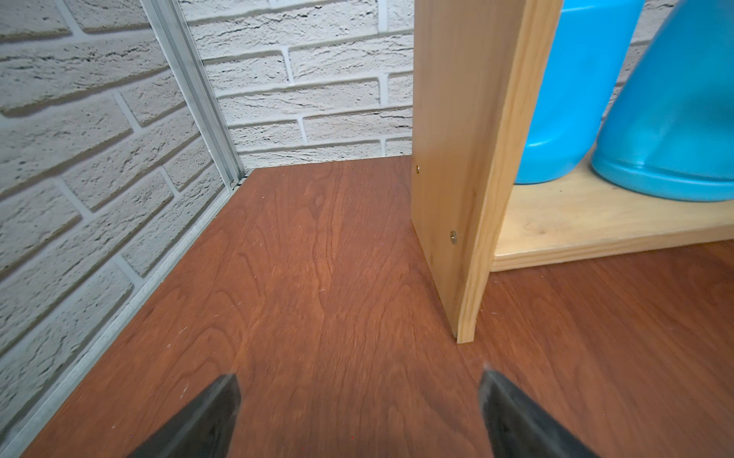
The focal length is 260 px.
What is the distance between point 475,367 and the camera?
0.575 feet

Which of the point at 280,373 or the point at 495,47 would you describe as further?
the point at 280,373

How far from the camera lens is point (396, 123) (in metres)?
0.446

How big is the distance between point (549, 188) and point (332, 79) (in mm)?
359

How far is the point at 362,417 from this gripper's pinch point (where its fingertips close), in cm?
8.8

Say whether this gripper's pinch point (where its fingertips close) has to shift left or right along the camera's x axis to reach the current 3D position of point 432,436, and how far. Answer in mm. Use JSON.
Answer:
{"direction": "right", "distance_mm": 42}

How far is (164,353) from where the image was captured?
21.9cm

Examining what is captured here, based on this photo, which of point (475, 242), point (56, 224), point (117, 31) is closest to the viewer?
point (475, 242)

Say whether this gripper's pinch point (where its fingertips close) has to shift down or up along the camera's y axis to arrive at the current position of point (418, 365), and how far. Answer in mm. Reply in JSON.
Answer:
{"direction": "down", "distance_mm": 35}

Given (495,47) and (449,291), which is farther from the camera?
(449,291)

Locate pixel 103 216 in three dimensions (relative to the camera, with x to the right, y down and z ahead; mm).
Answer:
(-294, -22, 294)

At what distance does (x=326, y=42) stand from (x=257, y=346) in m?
0.399

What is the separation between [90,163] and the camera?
0.926 feet

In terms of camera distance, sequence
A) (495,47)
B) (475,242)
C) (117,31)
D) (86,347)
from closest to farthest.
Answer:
(495,47) → (475,242) → (86,347) → (117,31)

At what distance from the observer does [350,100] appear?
43.2 cm

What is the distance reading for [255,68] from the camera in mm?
415

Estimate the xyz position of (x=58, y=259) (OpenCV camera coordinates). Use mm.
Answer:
(-299, 21, 254)

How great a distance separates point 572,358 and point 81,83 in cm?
51.0

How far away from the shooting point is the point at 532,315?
7.80 inches

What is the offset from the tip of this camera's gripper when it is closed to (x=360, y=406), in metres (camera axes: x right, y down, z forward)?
(-0.001, 0.053, 0.072)

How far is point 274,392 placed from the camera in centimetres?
18.1

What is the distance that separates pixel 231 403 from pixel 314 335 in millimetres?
129

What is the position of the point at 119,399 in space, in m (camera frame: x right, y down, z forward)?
(-0.182, 0.115, 0.193)

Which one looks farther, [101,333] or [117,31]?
[117,31]

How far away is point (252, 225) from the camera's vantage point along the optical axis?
1.121 feet

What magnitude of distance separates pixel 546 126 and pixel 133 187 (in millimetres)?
442

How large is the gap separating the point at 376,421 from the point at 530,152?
190mm
